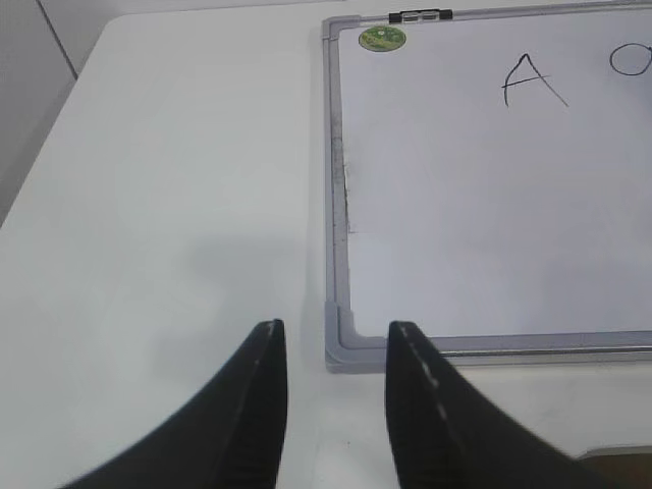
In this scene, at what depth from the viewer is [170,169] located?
459 mm

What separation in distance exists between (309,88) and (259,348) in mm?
477

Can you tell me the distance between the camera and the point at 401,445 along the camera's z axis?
101mm

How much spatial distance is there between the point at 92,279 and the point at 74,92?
0.26 meters

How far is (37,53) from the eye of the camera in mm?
597

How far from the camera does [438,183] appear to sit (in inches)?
17.18

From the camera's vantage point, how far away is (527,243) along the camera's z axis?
0.39m

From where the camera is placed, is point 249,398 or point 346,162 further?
point 346,162

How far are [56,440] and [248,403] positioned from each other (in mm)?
286

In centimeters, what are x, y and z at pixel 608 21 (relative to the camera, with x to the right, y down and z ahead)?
(32.7, -24.4, 59.0)

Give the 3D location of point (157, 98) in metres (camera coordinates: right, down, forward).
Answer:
(-0.181, -0.140, 0.530)

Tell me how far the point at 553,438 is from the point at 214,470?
0.30 m

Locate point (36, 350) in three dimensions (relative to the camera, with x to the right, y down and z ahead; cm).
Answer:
(-19.9, 8.2, 34.2)

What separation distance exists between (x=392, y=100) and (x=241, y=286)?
10.21 inches

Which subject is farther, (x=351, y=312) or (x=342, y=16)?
(x=342, y=16)

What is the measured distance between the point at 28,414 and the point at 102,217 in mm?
165

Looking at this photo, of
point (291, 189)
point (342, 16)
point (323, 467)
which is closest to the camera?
point (323, 467)

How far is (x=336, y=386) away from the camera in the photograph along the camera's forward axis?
0.33m

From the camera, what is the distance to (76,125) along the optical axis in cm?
50.0

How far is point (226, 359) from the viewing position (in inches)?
13.31

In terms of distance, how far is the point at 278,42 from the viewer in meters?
0.60

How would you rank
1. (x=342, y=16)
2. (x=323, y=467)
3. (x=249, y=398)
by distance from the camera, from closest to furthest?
(x=249, y=398) < (x=323, y=467) < (x=342, y=16)

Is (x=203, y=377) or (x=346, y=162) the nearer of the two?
(x=203, y=377)
